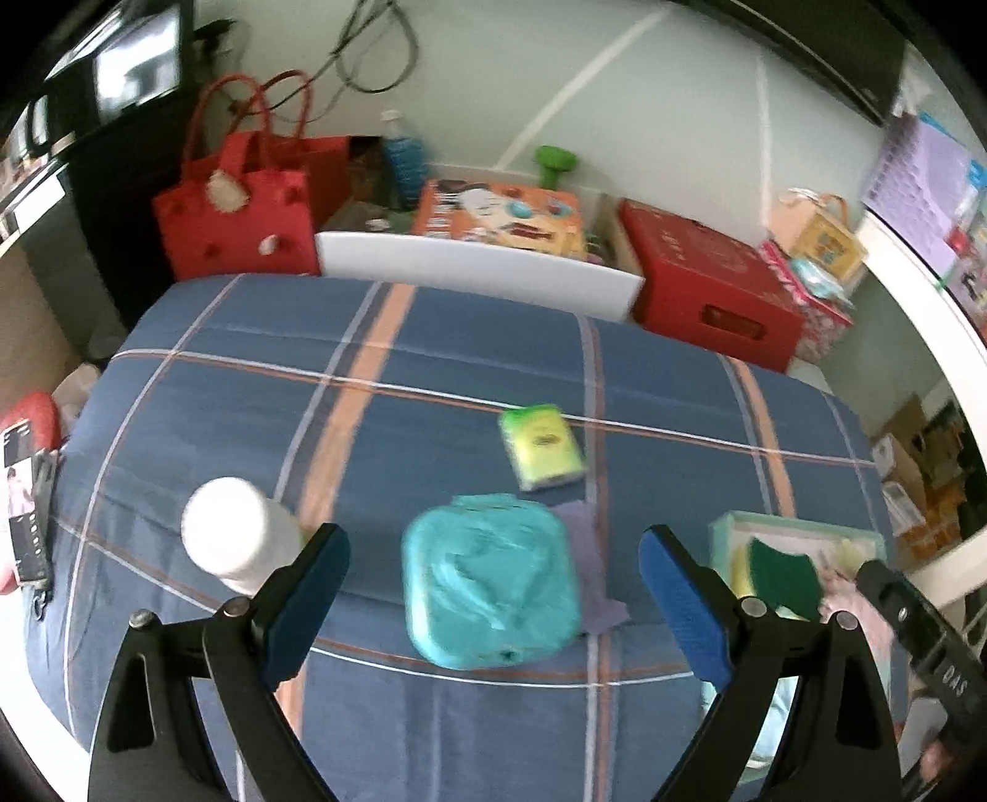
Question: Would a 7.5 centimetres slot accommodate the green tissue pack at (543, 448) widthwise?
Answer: Yes.

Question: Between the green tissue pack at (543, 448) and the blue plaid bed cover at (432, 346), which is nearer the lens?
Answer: The green tissue pack.

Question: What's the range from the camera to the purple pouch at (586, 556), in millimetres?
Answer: 257 millimetres.

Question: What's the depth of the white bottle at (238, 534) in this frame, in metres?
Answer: 0.143 metres.

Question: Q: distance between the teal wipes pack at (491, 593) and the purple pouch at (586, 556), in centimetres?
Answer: 12.1 centimetres.

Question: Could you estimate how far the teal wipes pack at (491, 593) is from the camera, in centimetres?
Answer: 16.0 centimetres.

